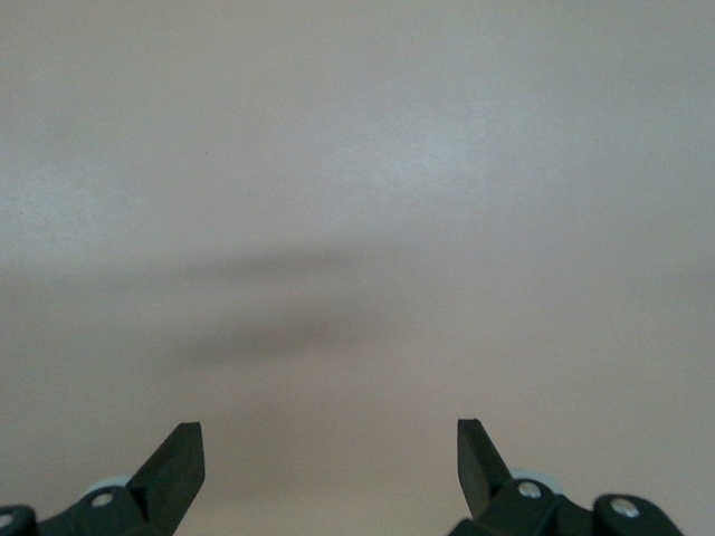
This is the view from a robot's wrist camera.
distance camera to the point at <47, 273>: 55.0cm
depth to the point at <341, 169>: 52.8cm
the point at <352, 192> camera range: 53.2cm
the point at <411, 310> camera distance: 55.6cm
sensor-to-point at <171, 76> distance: 51.0cm
